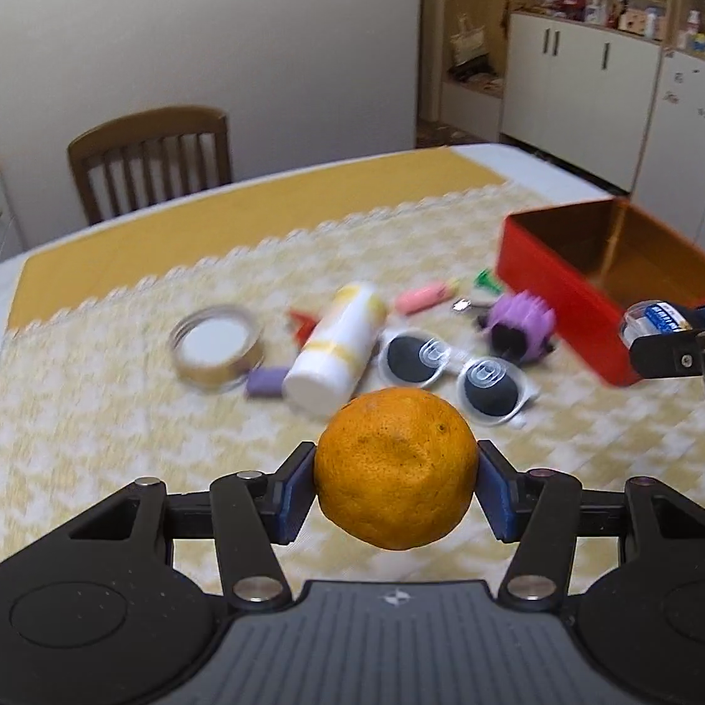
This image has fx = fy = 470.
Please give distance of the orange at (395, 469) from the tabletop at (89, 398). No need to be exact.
That's roughly 32 centimetres.
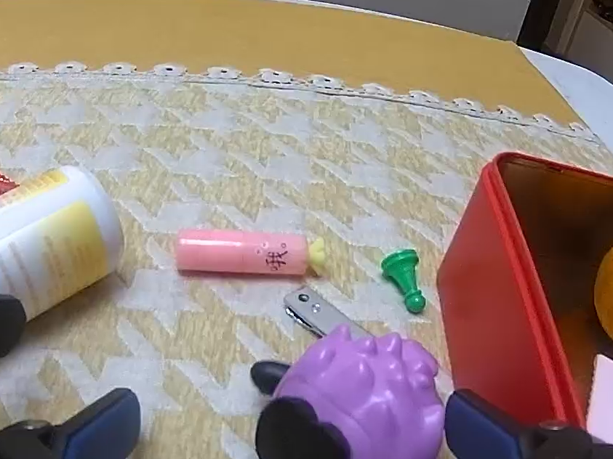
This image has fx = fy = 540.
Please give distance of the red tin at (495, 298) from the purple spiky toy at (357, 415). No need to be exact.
That's roughly 8 centimetres.
